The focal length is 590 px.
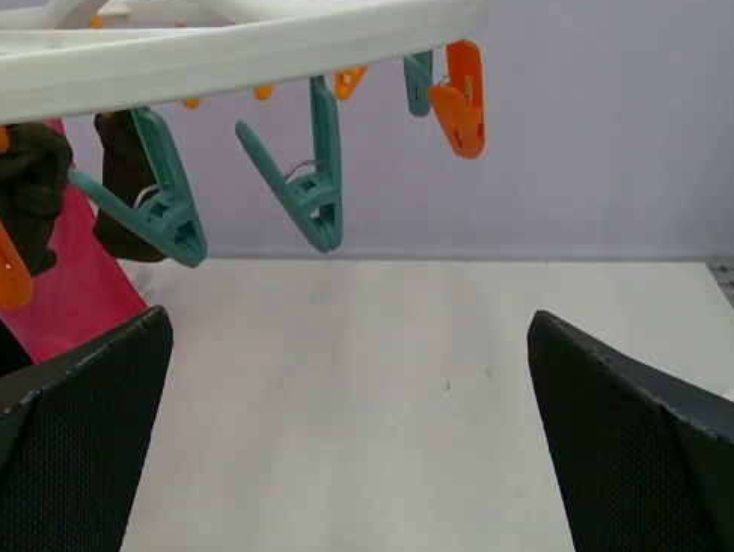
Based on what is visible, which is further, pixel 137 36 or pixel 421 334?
pixel 421 334

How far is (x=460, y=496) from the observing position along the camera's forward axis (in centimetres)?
45.3

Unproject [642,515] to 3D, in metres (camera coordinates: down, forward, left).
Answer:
(0.037, 0.093, -0.043)

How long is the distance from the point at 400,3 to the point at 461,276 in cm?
51.9

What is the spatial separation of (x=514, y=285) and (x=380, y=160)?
0.205 meters

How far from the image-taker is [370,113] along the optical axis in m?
0.636

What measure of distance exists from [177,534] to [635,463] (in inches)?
16.69

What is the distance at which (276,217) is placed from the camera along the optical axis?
723 mm

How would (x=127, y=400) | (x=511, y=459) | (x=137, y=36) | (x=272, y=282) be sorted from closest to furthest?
(x=127, y=400)
(x=137, y=36)
(x=511, y=459)
(x=272, y=282)

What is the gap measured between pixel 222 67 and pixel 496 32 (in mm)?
489

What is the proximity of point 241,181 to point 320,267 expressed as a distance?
0.455 ft

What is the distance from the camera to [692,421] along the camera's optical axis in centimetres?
8.2

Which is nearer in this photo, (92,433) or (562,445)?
(92,433)

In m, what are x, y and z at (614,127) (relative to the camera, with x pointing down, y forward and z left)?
(-0.157, 0.621, -0.262)

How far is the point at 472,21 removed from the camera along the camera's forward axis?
0.653 feet

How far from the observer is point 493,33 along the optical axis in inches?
22.75

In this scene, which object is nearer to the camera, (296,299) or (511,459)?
(511,459)

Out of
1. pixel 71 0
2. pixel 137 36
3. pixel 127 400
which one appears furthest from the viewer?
pixel 71 0

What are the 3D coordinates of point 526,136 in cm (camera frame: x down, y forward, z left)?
(-15.1, 63.5, -17.3)

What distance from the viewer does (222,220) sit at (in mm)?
734

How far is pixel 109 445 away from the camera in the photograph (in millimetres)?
114

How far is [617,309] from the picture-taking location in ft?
2.009
